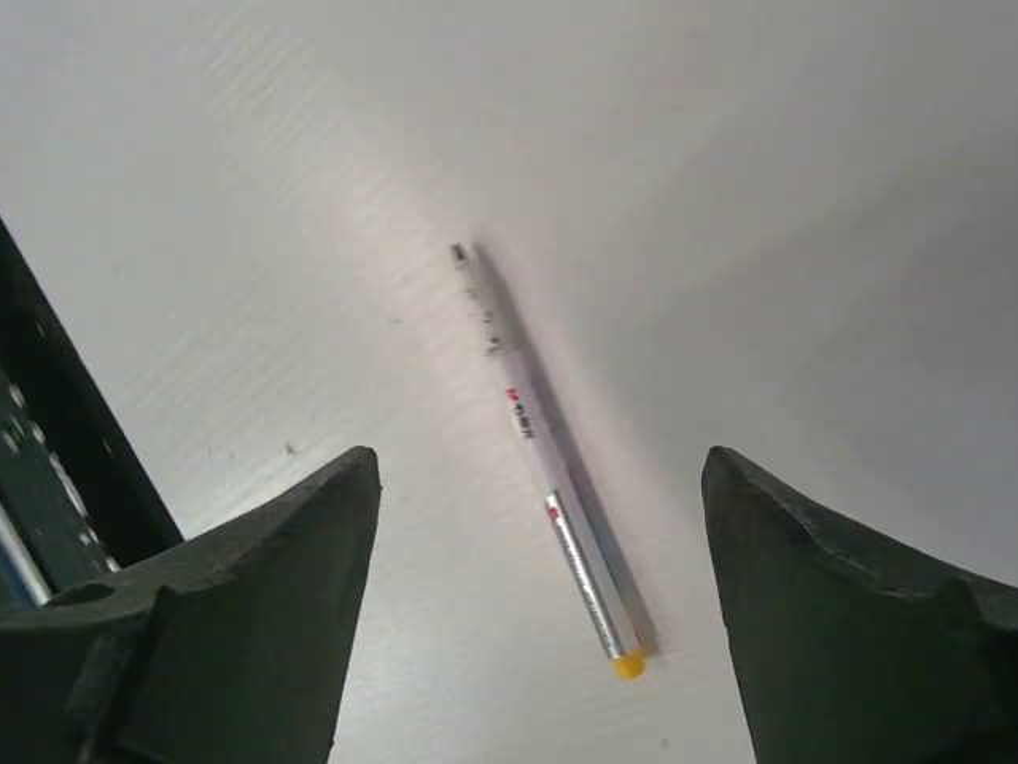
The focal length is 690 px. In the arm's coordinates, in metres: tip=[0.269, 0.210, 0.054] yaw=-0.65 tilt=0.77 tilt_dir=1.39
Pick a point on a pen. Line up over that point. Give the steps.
Pen: at (570, 521)
Going straight down, the gripper lands at: (612, 408)
Error right in the image ≈ -0.011 m
Error up in the image ≈ -0.035 m
Image right, in the arm's axes = (cos(yaw), sin(yaw)) = (cos(-0.65), sin(-0.65)) = (0.796, -0.605)
Image up, in the arm's axes = (-sin(yaw), cos(yaw)) = (0.605, 0.796)
Move = error right * image right + error up * image up = -0.011 * (0.796, -0.605) + (-0.035) * (0.605, 0.796) = (-0.030, -0.021) m
Target = tip + move = (0.269, 0.210) + (-0.030, -0.021) = (0.239, 0.189) m
Distance to move = sqrt((-0.030)^2 + (-0.021)^2) = 0.037 m
Lined up before moving (within 0.02 m)? 0.037 >= 0.02, so no
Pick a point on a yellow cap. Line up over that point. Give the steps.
Yellow cap: at (630, 664)
Going straight down, the gripper lands at: (612, 408)
Error right in the image ≈ 0.009 m
Error up in the image ≈ -0.076 m
Image right, in the arm's axes = (cos(yaw), sin(yaw)) = (cos(-0.65), sin(-0.65)) = (0.796, -0.605)
Image up, in the arm's axes = (-sin(yaw), cos(yaw)) = (0.605, 0.796)
Move = error right * image right + error up * image up = 0.009 * (0.796, -0.605) + (-0.076) * (0.605, 0.796) = (-0.039, -0.066) m
Target = tip + move = (0.269, 0.210) + (-0.039, -0.066) = (0.230, 0.144) m
Distance to move = sqrt((-0.039)^2 + (-0.066)^2) = 0.077 m
Lined up before moving (within 0.02 m)? 0.077 >= 0.02, so no
